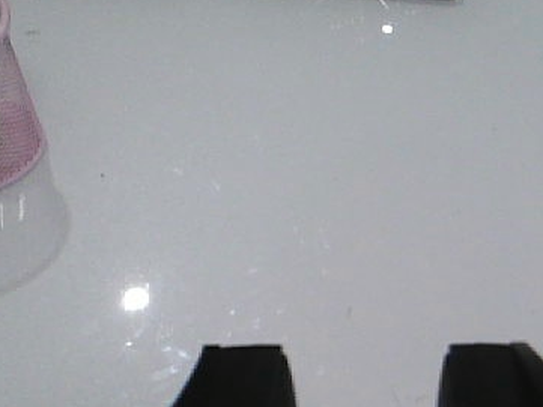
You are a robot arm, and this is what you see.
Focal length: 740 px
Q1. How far is the spot at (516, 185) from where the picture was taken in m?
A1. 0.477 metres

Q2. Please report the distance between the lens and the spot at (125, 47). (in m)
A2. 0.567 metres

Q3. How far is the spot at (77, 227) from where the picture was taken in m?
A3. 0.459 metres

Q4. How big is the depth gap between the spot at (235, 144) and the spot at (167, 328) in m?
A4. 0.088 metres

Q5. Say the depth of the spot at (366, 316). (in m)
A5. 0.416 metres

Q6. What depth does the camera see the spot at (172, 232) at in m?
A6. 0.456 metres

